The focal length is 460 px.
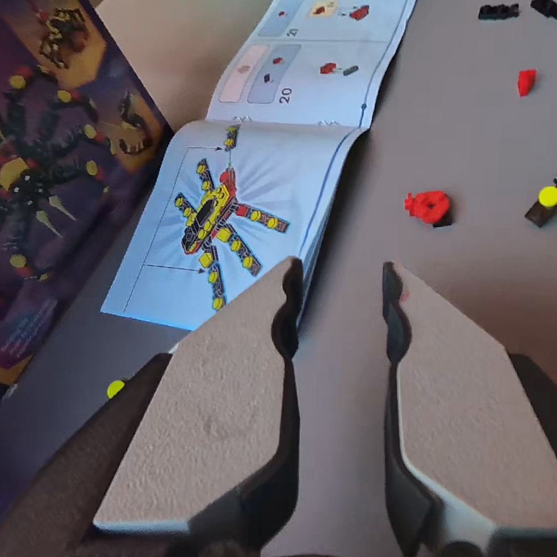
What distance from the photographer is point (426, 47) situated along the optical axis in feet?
0.873

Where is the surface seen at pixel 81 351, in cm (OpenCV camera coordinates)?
(-8.9, 3.6, 22.9)

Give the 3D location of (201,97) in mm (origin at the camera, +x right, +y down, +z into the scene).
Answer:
(-44, -111, 307)

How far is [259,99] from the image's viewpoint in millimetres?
280

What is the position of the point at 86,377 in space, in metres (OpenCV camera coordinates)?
(-0.084, 0.046, 0.220)

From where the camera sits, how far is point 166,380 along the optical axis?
0.090 m

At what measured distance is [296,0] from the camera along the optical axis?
1.091ft

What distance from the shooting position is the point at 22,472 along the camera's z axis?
0.204 meters

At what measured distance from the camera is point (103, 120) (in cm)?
23.9

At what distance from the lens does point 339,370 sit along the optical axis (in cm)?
18.0

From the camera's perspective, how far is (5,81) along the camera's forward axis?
0.658ft

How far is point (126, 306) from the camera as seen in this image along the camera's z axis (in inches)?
9.14
